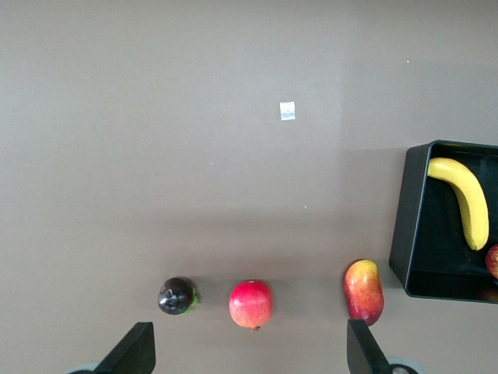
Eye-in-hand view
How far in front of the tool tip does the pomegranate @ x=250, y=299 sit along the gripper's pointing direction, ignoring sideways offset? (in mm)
approx. 371 mm

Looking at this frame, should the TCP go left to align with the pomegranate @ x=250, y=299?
yes

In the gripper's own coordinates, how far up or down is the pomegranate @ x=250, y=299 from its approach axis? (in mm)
130 mm down

